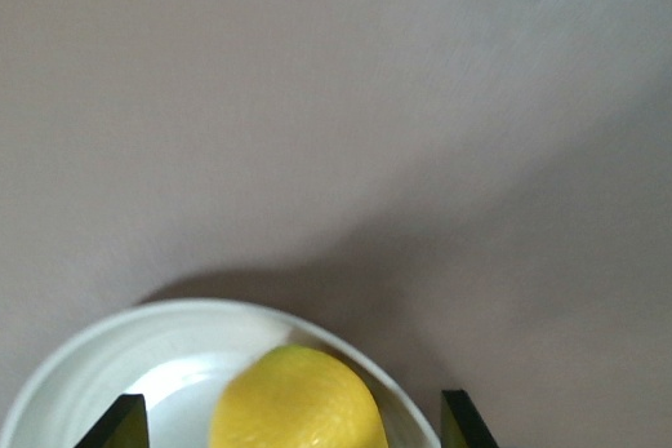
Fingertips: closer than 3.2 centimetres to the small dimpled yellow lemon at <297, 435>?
Yes
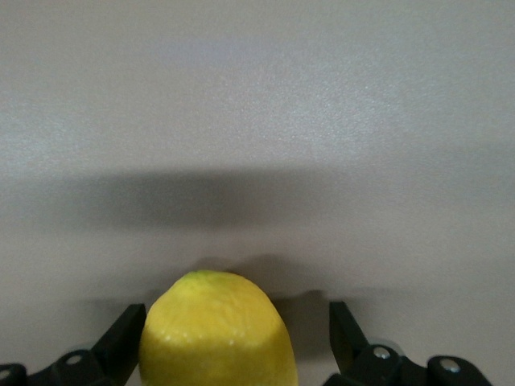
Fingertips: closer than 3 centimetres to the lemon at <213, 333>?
No
